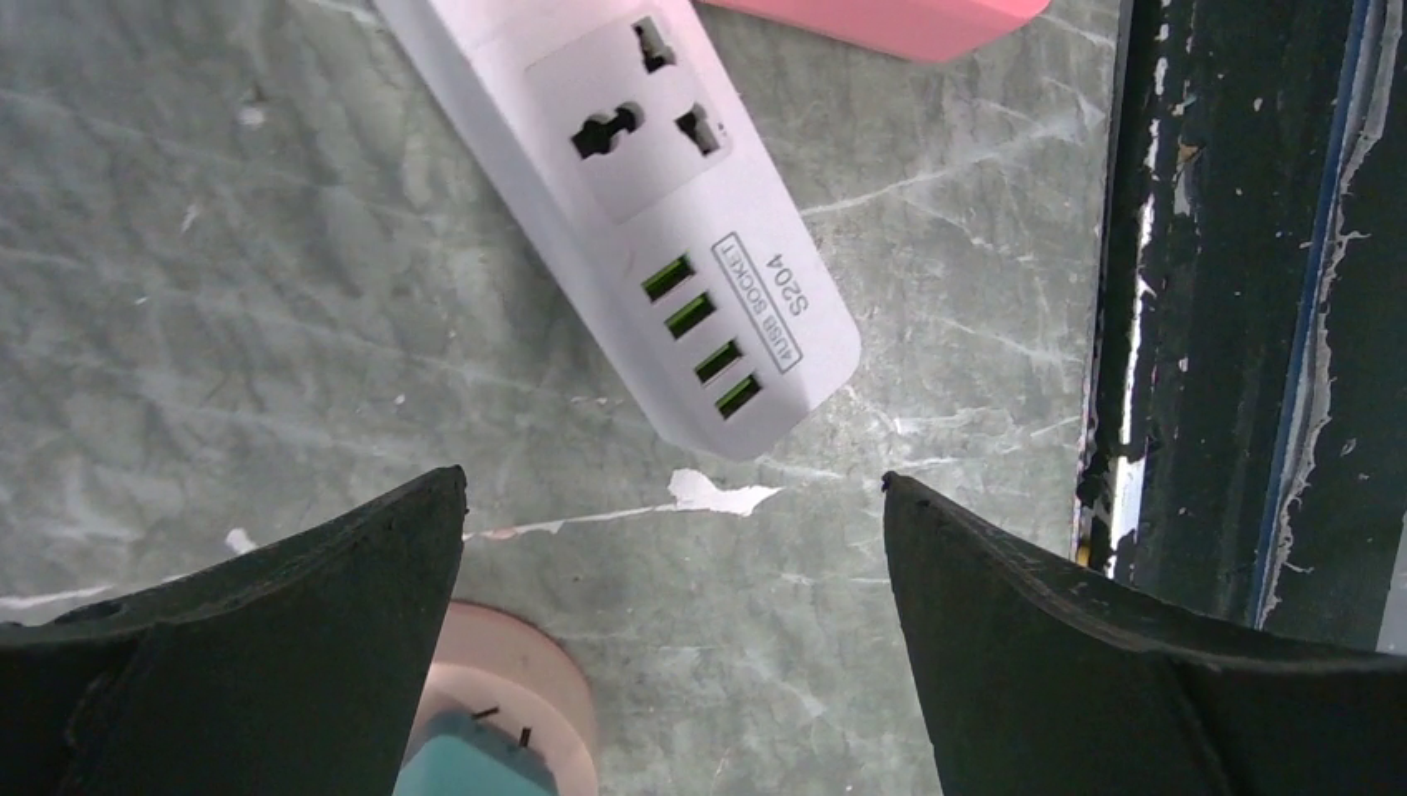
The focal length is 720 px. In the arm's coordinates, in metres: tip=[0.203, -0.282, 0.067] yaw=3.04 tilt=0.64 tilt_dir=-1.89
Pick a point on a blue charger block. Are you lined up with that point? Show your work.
Blue charger block: at (472, 762)
Going straight down, the gripper lands at: (657, 437)
Error right in the picture ~ -0.049 m
Error up in the picture ~ -0.076 m
Picture right, in the arm's axes = (cos(yaw), sin(yaw)) = (cos(3.04), sin(3.04)) = (-0.995, 0.101)
Picture up, in the arm's axes = (-sin(yaw), cos(yaw)) = (-0.101, -0.995)
Move = error right * picture right + error up * picture up = -0.049 * (-0.995, 0.101) + (-0.076) * (-0.101, -0.995) = (0.056, 0.071) m
Goal = tip + move = (0.203, -0.282) + (0.056, 0.071) = (0.259, -0.211) m
Length of the move = sqrt(0.056**2 + 0.071**2) = 0.090 m
Lined up (within 0.02 m)? 0.090 >= 0.02, so no
